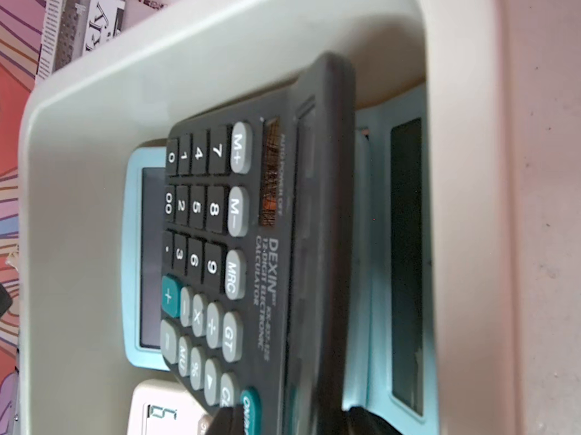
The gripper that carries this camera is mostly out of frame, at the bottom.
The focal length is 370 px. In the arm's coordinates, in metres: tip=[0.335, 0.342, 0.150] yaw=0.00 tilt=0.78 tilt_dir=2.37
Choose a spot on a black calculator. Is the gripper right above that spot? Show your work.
Black calculator: at (244, 242)
Going straight down, the gripper lands at: (300, 429)
Offset right in the image: about -0.027 m
Offset up in the image: about 0.044 m
Image right, in the arm's axes = (cos(yaw), sin(yaw)) = (cos(0.00), sin(0.00)) = (1.000, 0.000)
Image up, in the arm's axes = (-sin(yaw), cos(yaw)) = (0.000, 1.000)
Move = offset right * image right + offset up * image up = -0.027 * (1.000, 0.000) + 0.044 * (0.000, 1.000) = (-0.027, 0.044) m
New position = tip + move = (0.335, 0.342) + (-0.027, 0.044) = (0.308, 0.386) m
Distance to move = sqrt((-0.027)^2 + 0.044^2) = 0.052 m
Lined up (within 0.02 m)? 0.052 >= 0.02, so no
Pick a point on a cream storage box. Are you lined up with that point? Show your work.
Cream storage box: at (60, 232)
Going straight down, the gripper lands at: (300, 429)
Offset right in the image: about -0.148 m
Offset up in the image: about 0.047 m
Image right, in the arm's axes = (cos(yaw), sin(yaw)) = (cos(0.00), sin(0.00)) = (1.000, 0.000)
Image up, in the arm's axes = (-sin(yaw), cos(yaw)) = (0.000, 1.000)
Move = offset right * image right + offset up * image up = -0.148 * (1.000, 0.000) + 0.047 * (0.000, 1.000) = (-0.148, 0.047) m
New position = tip + move = (0.335, 0.342) + (-0.148, 0.047) = (0.187, 0.389) m
Distance to move = sqrt((-0.148)^2 + 0.047^2) = 0.155 m
Lined up (within 0.02 m)? 0.155 >= 0.02, so no
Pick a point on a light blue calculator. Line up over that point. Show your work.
Light blue calculator: at (139, 254)
Going straight down, the gripper lands at: (300, 429)
Offset right in the image: about -0.131 m
Offset up in the image: about 0.036 m
Image right, in the arm's axes = (cos(yaw), sin(yaw)) = (cos(0.00), sin(0.00)) = (1.000, 0.000)
Image up, in the arm's axes = (-sin(yaw), cos(yaw)) = (0.000, 1.000)
Move = offset right * image right + offset up * image up = -0.131 * (1.000, 0.000) + 0.036 * (0.000, 1.000) = (-0.131, 0.036) m
New position = tip + move = (0.335, 0.342) + (-0.131, 0.036) = (0.204, 0.378) m
Distance to move = sqrt((-0.131)^2 + 0.036^2) = 0.136 m
Lined up to begin with (within 0.02 m)? 0.136 >= 0.02, so no
